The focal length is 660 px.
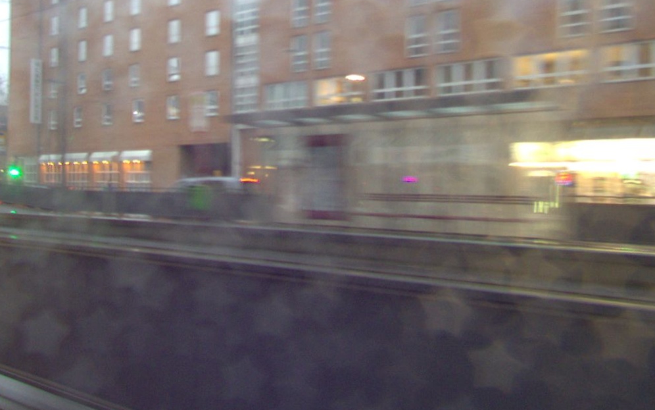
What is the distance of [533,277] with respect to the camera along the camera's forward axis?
1079 cm

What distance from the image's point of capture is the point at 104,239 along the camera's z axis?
16213 mm

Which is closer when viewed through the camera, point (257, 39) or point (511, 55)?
point (511, 55)

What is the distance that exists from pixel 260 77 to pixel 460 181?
96.2 feet

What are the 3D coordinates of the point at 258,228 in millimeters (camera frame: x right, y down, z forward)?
(-1833, 589, 17122)

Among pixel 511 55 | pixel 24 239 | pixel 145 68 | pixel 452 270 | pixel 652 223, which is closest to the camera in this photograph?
pixel 452 270

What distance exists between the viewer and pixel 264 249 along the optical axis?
13.6m

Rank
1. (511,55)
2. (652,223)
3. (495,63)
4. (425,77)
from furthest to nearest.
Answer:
1. (425,77)
2. (495,63)
3. (511,55)
4. (652,223)

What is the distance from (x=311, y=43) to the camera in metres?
40.2

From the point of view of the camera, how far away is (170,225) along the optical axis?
1712 centimetres

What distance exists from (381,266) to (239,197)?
722 centimetres

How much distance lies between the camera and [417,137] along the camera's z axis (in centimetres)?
1523

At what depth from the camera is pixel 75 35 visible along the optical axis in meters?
53.2

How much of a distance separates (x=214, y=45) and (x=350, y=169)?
102ft

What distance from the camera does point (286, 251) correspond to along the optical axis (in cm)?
1332

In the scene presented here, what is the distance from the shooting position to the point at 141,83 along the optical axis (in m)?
48.6

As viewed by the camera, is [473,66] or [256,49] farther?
[256,49]

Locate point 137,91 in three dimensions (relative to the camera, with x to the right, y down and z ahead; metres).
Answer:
(-14.66, -8.49, 48.97)

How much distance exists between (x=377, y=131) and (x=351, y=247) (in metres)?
4.23

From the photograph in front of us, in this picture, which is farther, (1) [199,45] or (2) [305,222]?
(1) [199,45]

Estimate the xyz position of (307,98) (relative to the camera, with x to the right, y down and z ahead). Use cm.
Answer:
(-129, -636, 4043)

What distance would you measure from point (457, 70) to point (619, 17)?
7.54 m

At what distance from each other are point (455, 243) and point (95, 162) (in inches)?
1719
